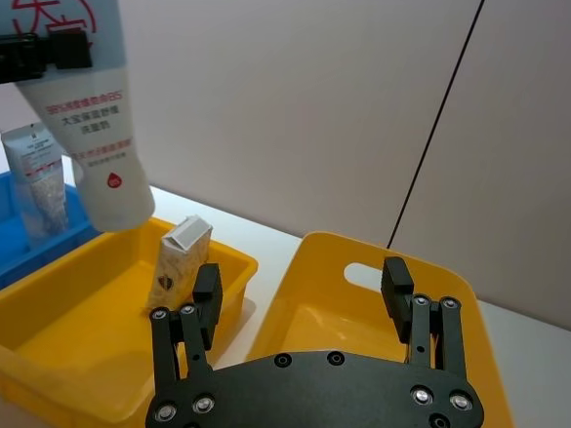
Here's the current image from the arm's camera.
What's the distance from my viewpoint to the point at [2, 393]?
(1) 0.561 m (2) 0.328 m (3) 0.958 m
(2)
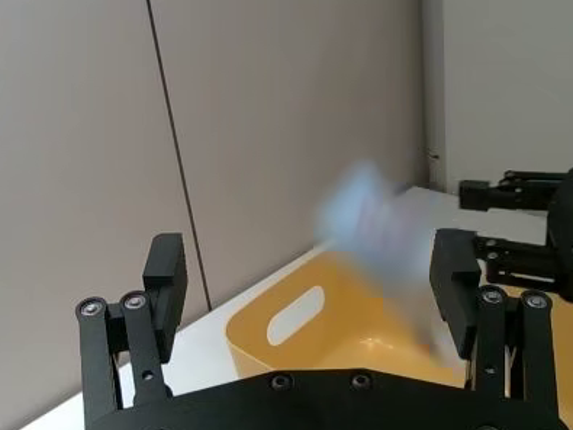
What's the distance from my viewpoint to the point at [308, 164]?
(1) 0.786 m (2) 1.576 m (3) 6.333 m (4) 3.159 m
(1)
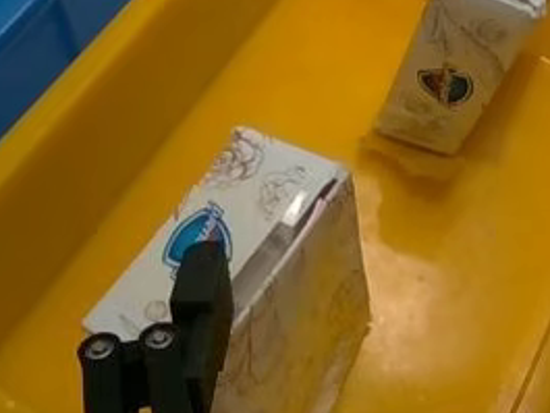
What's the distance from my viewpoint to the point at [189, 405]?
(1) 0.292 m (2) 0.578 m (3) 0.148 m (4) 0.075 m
(3)
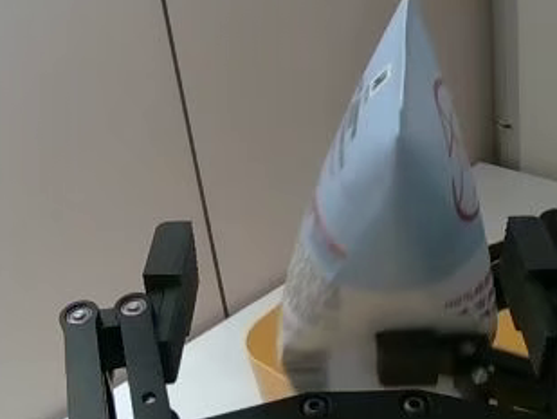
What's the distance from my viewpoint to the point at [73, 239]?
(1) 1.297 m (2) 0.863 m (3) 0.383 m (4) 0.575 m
(4)
